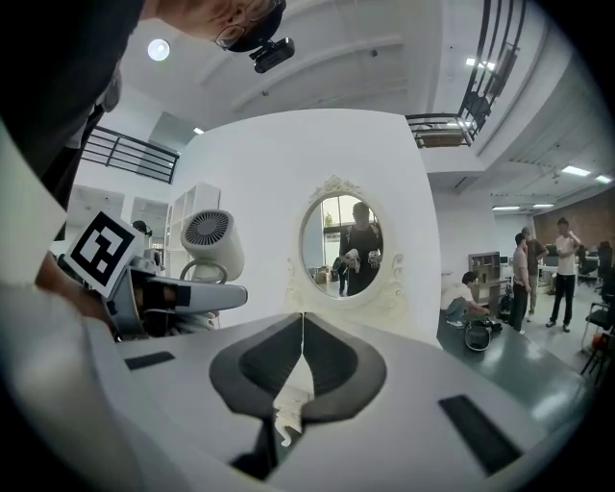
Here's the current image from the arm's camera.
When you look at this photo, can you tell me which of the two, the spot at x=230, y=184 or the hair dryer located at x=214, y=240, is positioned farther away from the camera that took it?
The spot at x=230, y=184, I'd say.
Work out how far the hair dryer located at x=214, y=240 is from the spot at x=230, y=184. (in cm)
About 141.7cm, straight-line.
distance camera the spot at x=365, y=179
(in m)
It's roughly 0.707m from the lens.
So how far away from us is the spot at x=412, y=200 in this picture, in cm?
I'd say 60.3cm.
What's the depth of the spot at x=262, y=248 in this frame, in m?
Approximately 0.976m.
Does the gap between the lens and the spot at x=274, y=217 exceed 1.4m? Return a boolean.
false
